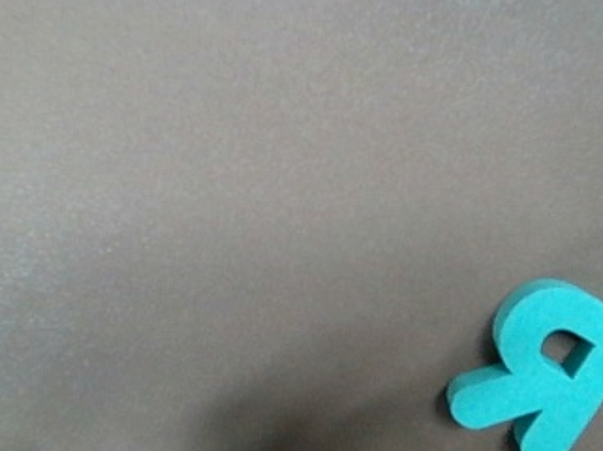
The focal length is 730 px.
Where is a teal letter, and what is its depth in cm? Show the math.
Position in the image: (549, 374)
Edge pixels: (509, 421), (591, 295)
Apparent size = sqrt((591 - 509)**2 + (421 - 295)**2) = 150 px
Real size ~ 2.9 cm
Distance = focal length * real size / apparent size = 730 * 2.9 / 150 = 14.1 cm
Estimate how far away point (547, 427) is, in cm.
14.2
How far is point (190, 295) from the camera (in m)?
0.15
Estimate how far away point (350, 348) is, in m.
0.15
